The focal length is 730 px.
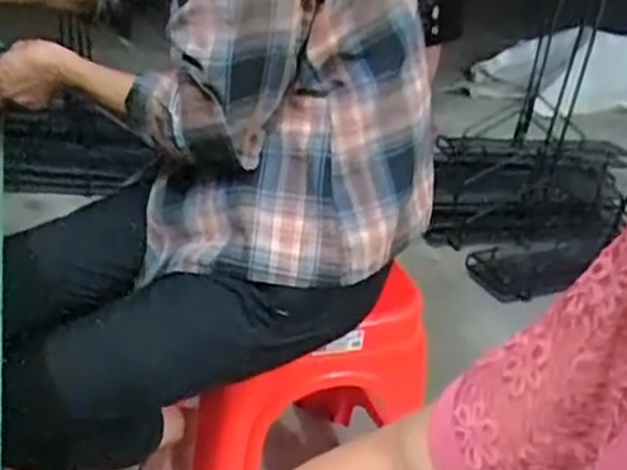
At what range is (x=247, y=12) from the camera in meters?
0.709

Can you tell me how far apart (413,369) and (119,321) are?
45.2 centimetres

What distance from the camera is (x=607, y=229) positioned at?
2289mm

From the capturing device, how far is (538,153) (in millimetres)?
2645

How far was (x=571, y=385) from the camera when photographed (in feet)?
0.851

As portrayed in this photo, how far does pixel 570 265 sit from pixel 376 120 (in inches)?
58.97

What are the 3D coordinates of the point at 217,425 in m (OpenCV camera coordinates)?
(-0.141, 0.277, 1.038)

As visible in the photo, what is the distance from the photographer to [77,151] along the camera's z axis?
7.437ft

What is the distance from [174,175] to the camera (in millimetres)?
965

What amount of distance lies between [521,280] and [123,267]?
1426 millimetres

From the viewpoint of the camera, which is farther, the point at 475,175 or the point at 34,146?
the point at 475,175

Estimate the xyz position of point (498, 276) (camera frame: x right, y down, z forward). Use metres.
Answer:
(0.502, 0.119, 2.073)

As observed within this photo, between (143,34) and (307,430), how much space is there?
87.0cm

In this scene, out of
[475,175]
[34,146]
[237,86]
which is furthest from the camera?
[475,175]

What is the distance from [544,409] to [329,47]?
543mm

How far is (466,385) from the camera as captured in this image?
1.066 ft

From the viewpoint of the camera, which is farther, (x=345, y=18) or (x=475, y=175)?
(x=475, y=175)

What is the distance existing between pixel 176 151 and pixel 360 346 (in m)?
0.359

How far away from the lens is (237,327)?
31.93 inches

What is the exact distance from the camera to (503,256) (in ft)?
6.938

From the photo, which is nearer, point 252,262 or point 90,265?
point 252,262

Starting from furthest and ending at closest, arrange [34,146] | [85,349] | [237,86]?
[34,146] > [85,349] > [237,86]

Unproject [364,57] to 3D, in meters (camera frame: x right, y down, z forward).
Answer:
(0.049, -0.181, 0.775)
